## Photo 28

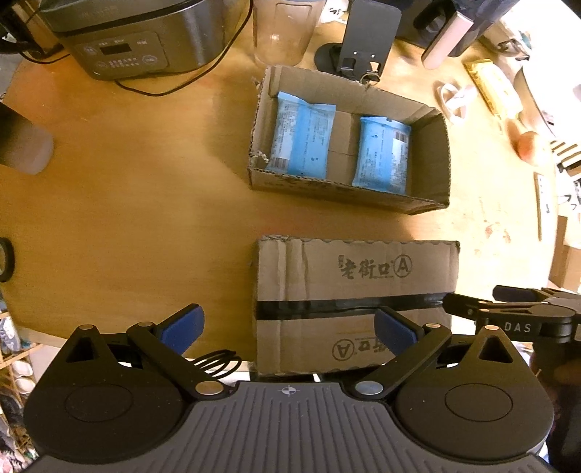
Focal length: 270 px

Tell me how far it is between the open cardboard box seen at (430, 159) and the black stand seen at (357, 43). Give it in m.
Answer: 0.173 m.
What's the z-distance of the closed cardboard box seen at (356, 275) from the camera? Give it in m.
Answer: 0.242 m.
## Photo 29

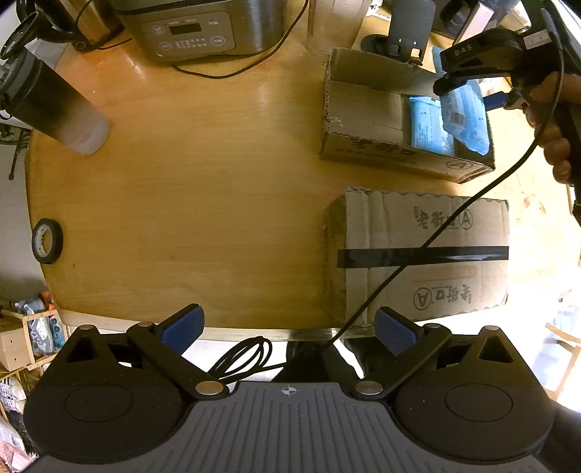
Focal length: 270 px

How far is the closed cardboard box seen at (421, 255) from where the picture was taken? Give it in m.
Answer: 0.242 m.
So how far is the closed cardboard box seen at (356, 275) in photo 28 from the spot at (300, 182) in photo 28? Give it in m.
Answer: 0.105 m.
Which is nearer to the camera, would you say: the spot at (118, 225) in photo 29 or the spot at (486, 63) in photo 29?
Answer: The spot at (486, 63) in photo 29.
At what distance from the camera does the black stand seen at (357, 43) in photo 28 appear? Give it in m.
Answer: 0.252 m.
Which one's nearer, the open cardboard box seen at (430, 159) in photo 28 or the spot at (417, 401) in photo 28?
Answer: The spot at (417, 401) in photo 28.
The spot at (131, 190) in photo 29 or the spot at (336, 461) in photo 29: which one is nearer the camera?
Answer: The spot at (336, 461) in photo 29.
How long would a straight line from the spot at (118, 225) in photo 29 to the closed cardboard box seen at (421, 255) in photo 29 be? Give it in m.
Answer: 0.369 m.
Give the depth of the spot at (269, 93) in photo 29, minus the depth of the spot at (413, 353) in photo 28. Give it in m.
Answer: 0.256 m.
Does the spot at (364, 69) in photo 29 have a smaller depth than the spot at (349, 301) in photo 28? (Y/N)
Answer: N.
